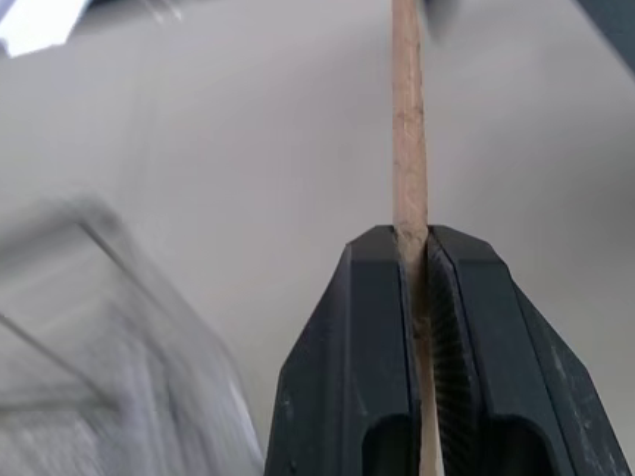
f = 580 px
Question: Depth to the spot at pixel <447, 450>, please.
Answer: 7.2 cm.

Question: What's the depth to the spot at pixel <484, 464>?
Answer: 6.3 cm.

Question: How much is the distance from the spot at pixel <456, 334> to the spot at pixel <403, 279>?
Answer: 1.1 cm.

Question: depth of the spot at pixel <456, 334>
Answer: 6.9 cm.

